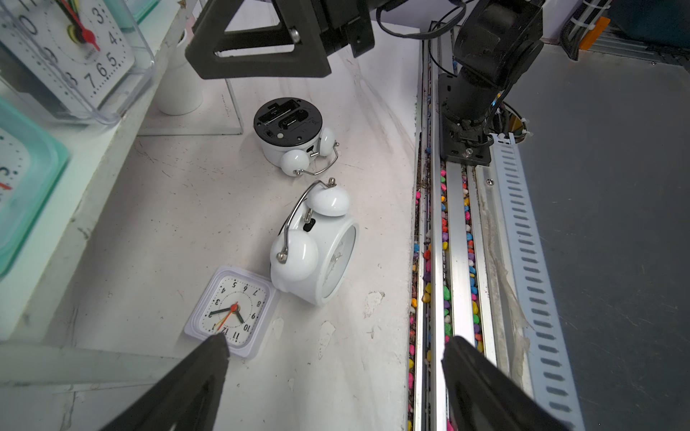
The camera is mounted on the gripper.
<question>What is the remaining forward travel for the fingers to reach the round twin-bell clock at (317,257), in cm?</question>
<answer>Close to 8.4 cm.</answer>
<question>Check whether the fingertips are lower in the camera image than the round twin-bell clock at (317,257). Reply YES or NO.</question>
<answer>YES.</answer>
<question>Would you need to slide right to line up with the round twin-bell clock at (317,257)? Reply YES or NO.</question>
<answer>NO</answer>
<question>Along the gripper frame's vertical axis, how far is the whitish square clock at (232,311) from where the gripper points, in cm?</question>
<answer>Go 8.4 cm down.</answer>
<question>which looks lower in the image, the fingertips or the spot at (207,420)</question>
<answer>In the image, the spot at (207,420) appears lower than the fingertips.</answer>
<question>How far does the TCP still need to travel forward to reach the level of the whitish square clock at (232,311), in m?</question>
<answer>Roughly 0.094 m.</answer>
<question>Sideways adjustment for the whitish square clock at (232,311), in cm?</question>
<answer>Approximately 9.6 cm left.</answer>
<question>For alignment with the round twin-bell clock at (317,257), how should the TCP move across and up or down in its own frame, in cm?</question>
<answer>Go 1.7 cm left and 2.1 cm down.</answer>
